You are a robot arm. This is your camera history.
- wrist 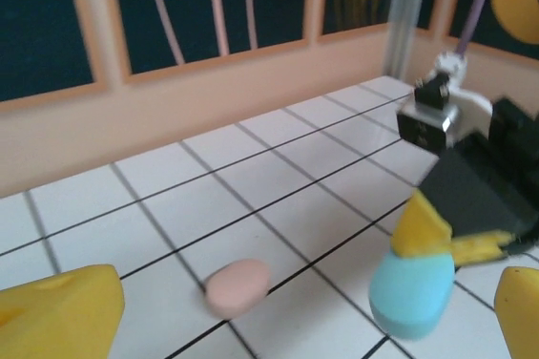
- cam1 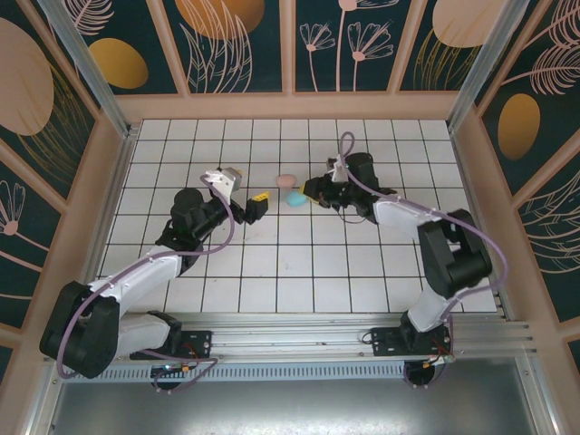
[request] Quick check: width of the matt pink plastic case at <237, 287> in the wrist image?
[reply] 6.1 centimetres
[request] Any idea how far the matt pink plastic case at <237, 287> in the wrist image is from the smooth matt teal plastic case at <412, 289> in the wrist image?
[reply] 18.3 centimetres
